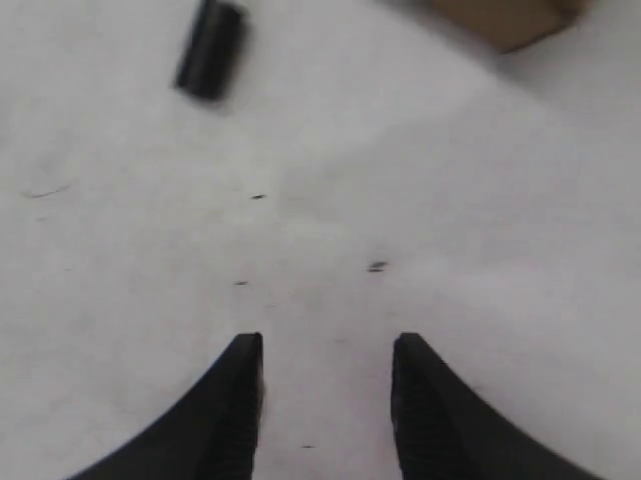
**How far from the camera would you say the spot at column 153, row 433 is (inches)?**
Around 3.1 in.

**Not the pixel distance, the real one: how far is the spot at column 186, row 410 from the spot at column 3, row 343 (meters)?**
Around 0.140 m.

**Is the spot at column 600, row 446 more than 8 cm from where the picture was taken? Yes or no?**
Yes

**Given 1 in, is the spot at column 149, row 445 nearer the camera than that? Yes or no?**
No

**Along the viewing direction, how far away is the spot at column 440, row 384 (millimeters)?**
The spot at column 440, row 384 sits about 88 mm away.

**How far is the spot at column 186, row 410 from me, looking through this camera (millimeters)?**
Depth: 84 mm.

